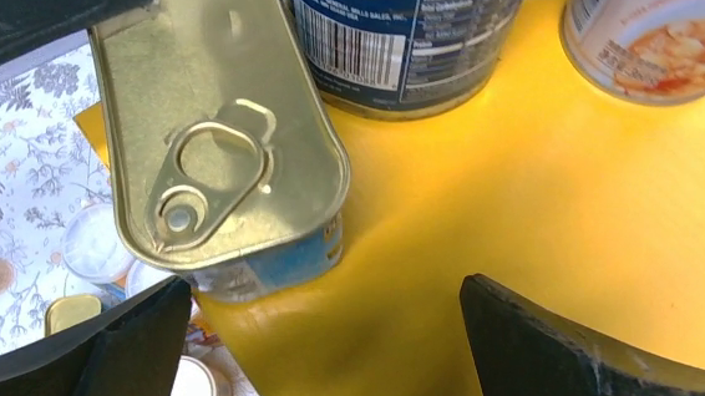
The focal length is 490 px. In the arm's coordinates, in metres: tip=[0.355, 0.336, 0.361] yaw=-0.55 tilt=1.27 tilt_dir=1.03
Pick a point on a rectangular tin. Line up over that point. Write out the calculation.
Rectangular tin: pixel (232, 167)
Spot straight below the gripper: (327, 284)
Offset right in the image ≈ -0.020 m
Offset up in the image ≈ 0.015 m
Image right, in the arm's axes = (cos(yaw), sin(yaw)) = (cos(-0.55), sin(-0.55)) = (0.853, -0.523)
Image up, in the arm's axes = (-sin(yaw), cos(yaw)) = (0.523, 0.853)
Move = offset right × image right + offset up × image up = -0.020 × (0.853, -0.523) + 0.015 × (0.523, 0.853) = (-0.009, 0.023) m
Target = tip + move = (0.355, 0.336) + (-0.009, 0.023) = (0.346, 0.359) m
Distance to move = √((-0.009)² + 0.023²) = 0.025 m
Already lined up (within 0.02 m)? 0.025 ≥ 0.02, so no
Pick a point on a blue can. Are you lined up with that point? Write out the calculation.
Blue can: pixel (404, 3)
Spot straight below the gripper: (327, 284)
Offset right in the image ≈ 0.022 m
Offset up in the image ≈ 0.059 m
Image right, in the arm's axes = (cos(yaw), sin(yaw)) = (cos(-0.55), sin(-0.55)) = (0.853, -0.523)
Image up, in the arm's axes = (-sin(yaw), cos(yaw)) = (0.523, 0.853)
Move = offset right × image right + offset up × image up = 0.022 × (0.853, -0.523) + 0.059 × (0.523, 0.853) = (0.050, 0.039) m
Target = tip + move = (0.355, 0.336) + (0.050, 0.039) = (0.405, 0.375) m
Distance to move = √(0.050² + 0.039²) = 0.063 m
Lined up (within 0.02 m)? 0.063 ≥ 0.02, so no
